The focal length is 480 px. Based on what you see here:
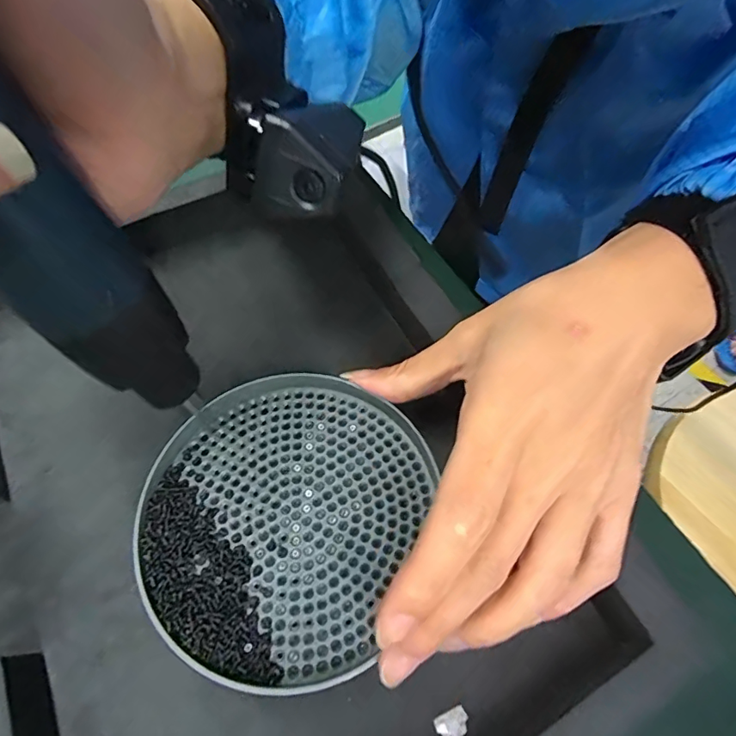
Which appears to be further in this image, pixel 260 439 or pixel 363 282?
pixel 363 282

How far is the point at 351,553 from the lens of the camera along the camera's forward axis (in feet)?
0.602

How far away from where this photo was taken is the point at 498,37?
0.375 meters

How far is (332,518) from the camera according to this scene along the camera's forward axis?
0.190m

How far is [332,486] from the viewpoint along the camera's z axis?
0.196 m

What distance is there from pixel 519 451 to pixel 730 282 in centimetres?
10.7

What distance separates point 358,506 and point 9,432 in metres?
0.162

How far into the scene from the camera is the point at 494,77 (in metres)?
0.401

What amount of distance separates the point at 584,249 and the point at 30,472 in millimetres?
454

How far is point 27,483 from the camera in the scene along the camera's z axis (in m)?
0.204

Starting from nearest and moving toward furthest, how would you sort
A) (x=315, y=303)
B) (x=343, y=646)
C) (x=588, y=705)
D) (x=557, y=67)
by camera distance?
(x=588, y=705) → (x=343, y=646) → (x=315, y=303) → (x=557, y=67)

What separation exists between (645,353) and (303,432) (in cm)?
13.4

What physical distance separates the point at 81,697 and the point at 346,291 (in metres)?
0.198

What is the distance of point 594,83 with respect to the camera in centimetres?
35.4

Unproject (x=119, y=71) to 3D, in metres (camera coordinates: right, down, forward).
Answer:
(-0.058, -0.069, 0.113)

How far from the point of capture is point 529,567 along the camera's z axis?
5.84 inches

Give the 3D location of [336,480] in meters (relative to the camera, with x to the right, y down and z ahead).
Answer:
(-0.013, 0.046, 0.197)

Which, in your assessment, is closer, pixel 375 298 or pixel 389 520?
pixel 389 520

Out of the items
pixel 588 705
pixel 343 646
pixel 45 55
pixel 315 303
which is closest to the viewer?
pixel 45 55

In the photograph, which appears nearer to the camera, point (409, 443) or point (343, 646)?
point (343, 646)

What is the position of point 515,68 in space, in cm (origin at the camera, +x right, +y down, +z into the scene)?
(11.7, -23.7, 38.1)

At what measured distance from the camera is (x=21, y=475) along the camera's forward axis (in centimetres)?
20.5

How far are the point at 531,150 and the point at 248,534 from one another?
0.396 metres
